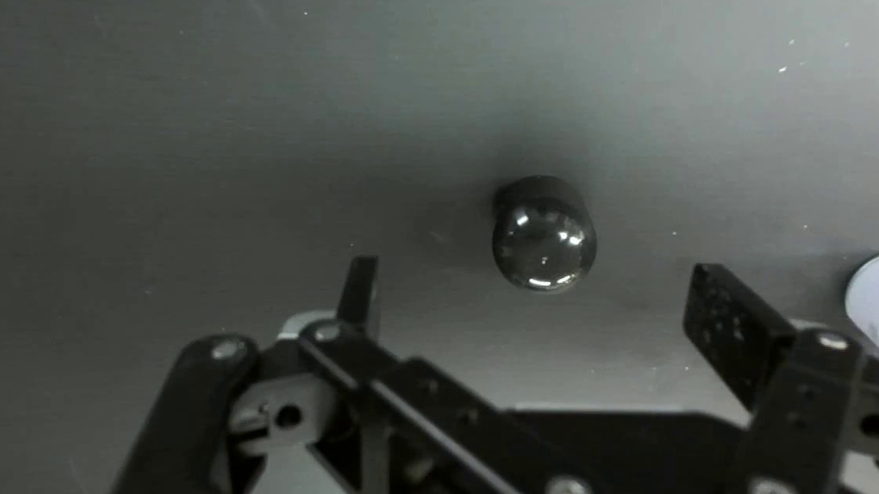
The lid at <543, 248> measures 4.8 cm across.
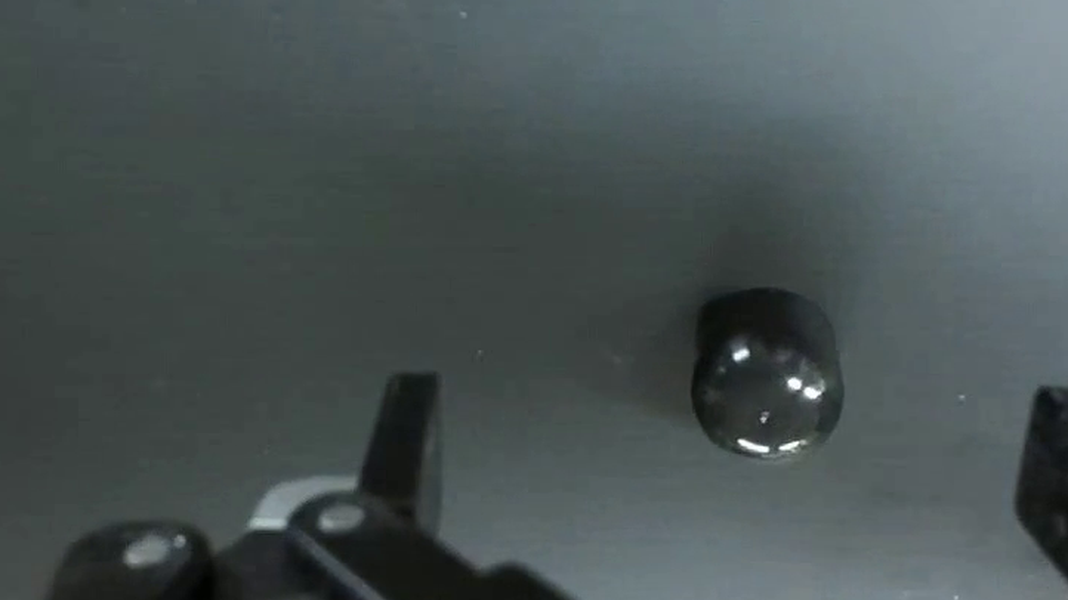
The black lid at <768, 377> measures 4.9 cm across.
